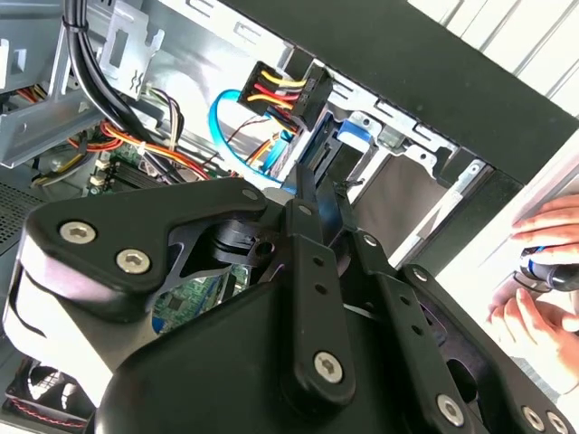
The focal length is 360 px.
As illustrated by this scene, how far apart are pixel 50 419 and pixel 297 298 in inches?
14.46

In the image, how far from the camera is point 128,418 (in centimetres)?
5.0

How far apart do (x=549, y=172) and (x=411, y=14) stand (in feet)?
0.992

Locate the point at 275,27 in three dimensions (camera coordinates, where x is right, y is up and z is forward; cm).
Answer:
(-0.5, 7.7, 14.7)

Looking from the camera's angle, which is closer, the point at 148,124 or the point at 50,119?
the point at 50,119

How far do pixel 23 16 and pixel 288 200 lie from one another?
0.243 m

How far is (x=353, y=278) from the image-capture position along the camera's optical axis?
0.375 ft

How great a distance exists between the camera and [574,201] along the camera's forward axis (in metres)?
0.343

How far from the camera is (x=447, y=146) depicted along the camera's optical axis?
0.566 feet

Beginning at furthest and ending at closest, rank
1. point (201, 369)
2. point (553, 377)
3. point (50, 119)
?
1. point (553, 377)
2. point (50, 119)
3. point (201, 369)

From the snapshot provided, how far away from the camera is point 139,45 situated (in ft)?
0.845

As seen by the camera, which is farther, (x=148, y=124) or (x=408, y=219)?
(x=148, y=124)

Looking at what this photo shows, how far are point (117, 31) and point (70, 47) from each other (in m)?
0.075

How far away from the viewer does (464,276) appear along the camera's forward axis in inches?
16.53

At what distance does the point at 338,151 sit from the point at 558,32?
0.255m

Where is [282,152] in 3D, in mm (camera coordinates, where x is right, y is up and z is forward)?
(-4, 46, 261)

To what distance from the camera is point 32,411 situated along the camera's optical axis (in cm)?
31.9

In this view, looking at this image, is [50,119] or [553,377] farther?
[553,377]

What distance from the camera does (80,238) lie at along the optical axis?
70 mm

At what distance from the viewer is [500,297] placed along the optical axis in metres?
0.433

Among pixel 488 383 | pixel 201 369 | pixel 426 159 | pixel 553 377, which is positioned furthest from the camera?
pixel 553 377

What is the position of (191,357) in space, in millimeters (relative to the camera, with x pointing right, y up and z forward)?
(-17, -25, 62)

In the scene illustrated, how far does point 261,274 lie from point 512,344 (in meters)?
0.435
